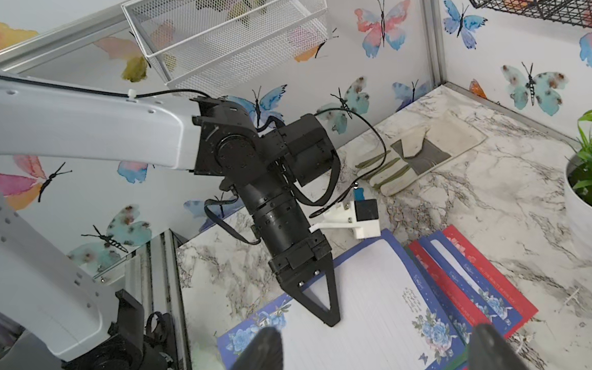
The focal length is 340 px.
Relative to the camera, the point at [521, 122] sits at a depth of 61.6 cm.
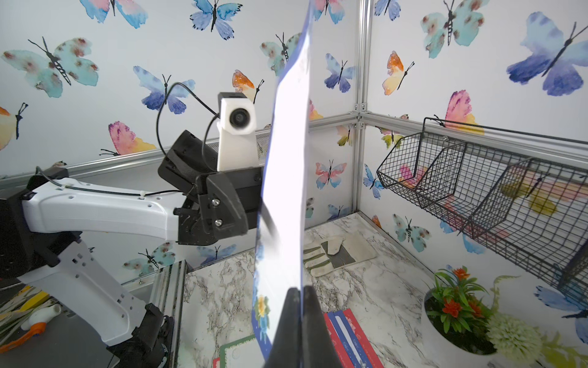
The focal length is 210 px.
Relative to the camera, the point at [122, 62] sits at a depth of 50.0 cm.
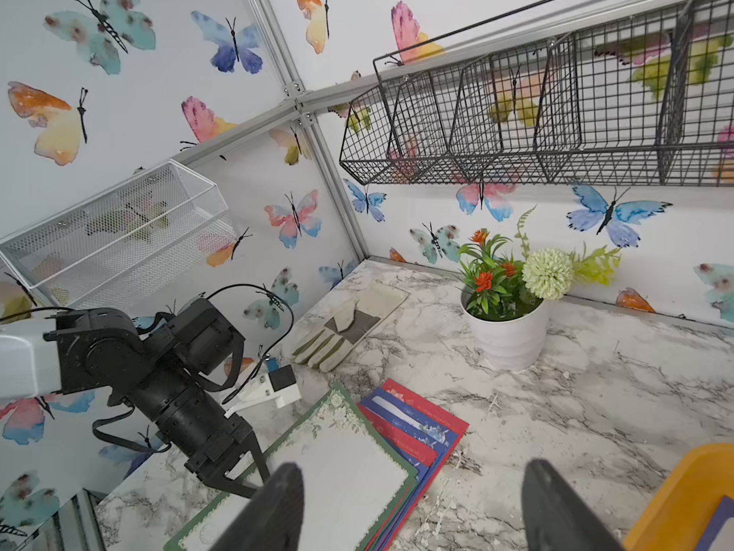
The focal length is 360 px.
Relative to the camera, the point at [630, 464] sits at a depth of 38.0 cm.
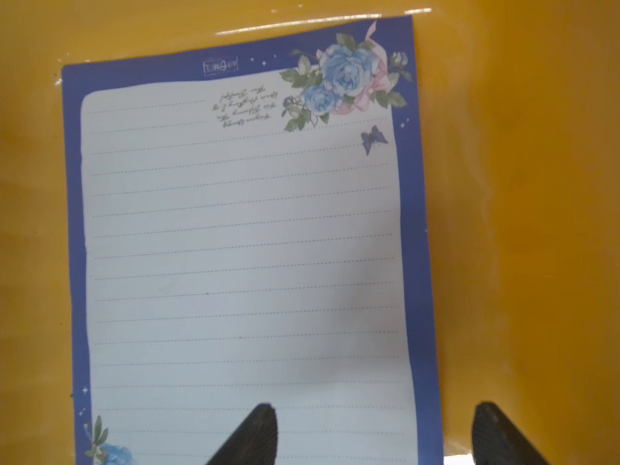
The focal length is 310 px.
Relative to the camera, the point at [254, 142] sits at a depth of 14.4 cm.
